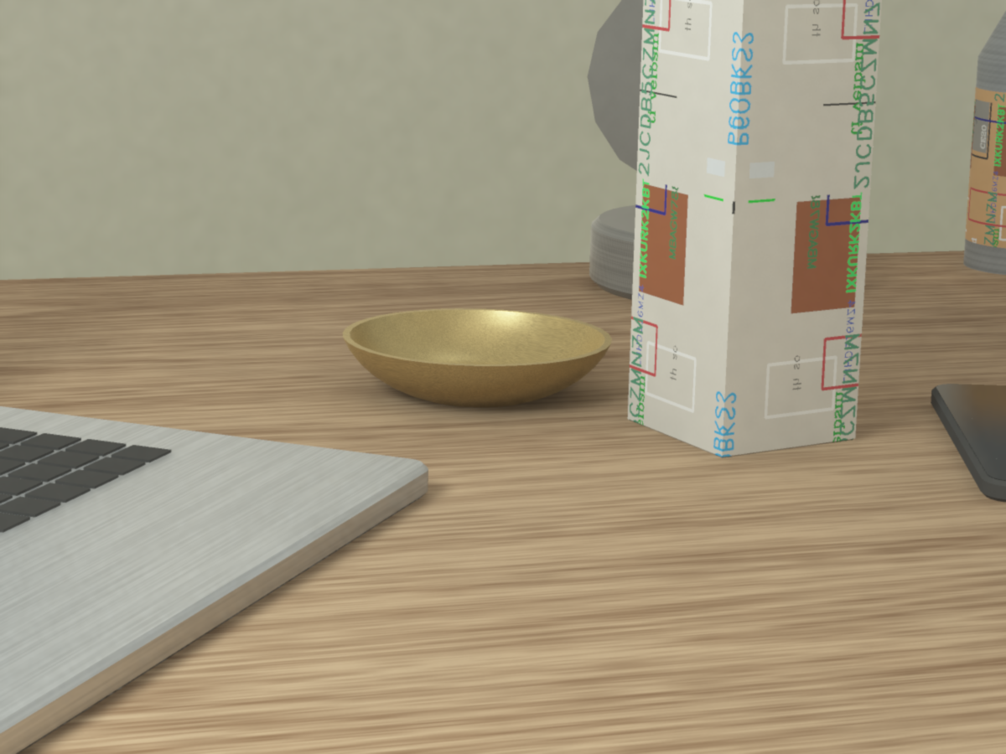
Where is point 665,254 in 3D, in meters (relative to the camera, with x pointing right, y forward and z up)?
(0.065, 0.942, 0.049)

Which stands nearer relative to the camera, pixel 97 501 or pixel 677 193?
pixel 97 501

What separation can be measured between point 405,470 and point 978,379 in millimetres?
331

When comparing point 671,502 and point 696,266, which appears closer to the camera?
point 671,502

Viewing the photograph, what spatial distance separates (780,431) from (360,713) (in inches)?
12.89

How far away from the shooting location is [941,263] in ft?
4.430

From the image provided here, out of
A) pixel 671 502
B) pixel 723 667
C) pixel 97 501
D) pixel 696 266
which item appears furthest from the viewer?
pixel 696 266

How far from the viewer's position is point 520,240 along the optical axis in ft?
13.042

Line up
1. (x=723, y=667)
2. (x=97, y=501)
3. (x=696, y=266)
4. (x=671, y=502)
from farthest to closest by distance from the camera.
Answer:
(x=696, y=266) > (x=671, y=502) > (x=97, y=501) > (x=723, y=667)

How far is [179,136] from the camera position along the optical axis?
3.638 m

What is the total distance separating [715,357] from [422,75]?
294.8cm

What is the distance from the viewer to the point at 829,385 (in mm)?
942

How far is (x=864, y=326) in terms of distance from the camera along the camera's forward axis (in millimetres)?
1175

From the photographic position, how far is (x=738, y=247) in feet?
2.968

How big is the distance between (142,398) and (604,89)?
0.340 meters

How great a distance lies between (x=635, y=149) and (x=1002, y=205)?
9.16 inches

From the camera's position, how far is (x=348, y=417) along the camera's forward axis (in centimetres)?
97.1

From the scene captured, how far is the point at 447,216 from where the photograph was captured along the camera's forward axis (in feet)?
12.786

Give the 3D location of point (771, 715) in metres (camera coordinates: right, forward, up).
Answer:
(0.075, 0.658, -0.094)

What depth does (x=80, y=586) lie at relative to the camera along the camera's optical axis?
0.715 meters

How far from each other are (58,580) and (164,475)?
12.1 centimetres

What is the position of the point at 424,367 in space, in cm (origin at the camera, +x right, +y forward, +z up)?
(-3.2, 96.2, 0.4)

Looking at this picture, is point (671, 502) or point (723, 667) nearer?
point (723, 667)
